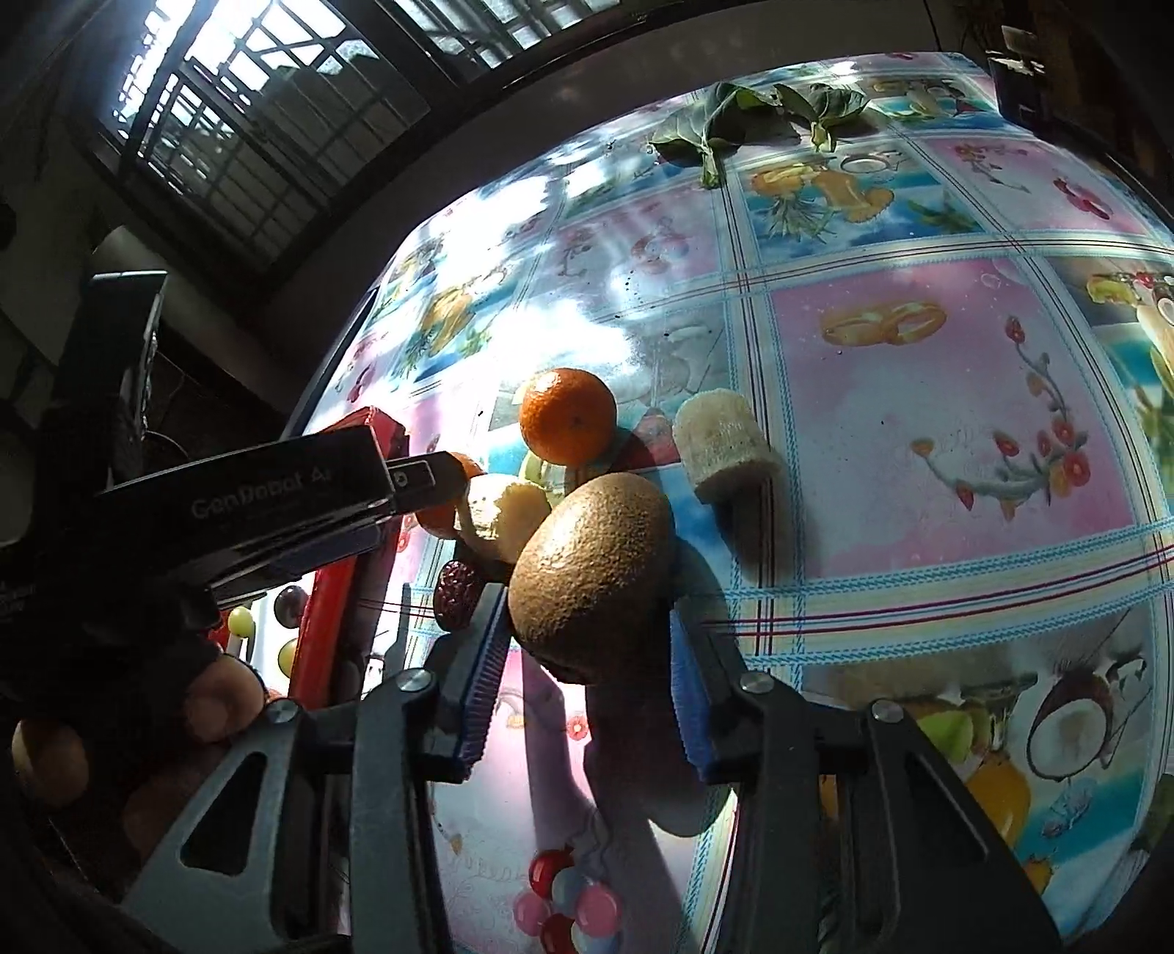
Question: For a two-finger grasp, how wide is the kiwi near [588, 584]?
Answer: 4.1 centimeters

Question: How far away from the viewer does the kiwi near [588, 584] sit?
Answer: 10.3 centimeters

